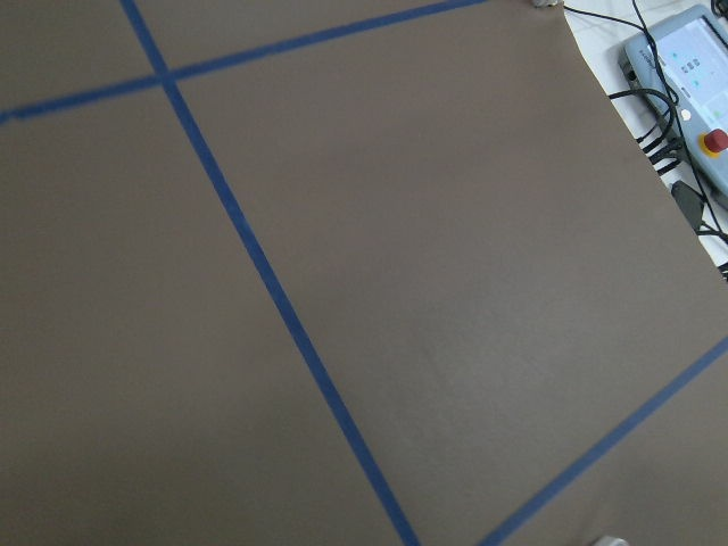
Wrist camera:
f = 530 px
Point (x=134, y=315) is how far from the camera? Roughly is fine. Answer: I'd say 33 centimetres.
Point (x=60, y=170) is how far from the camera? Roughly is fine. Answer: I'd say 34 centimetres.
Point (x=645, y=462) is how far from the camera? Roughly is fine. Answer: I'd say 42 centimetres.
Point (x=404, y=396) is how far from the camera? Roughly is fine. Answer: I'd say 37 centimetres.
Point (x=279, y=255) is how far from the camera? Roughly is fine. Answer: I'd say 37 centimetres.
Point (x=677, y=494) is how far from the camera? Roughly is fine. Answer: I'd say 42 centimetres.
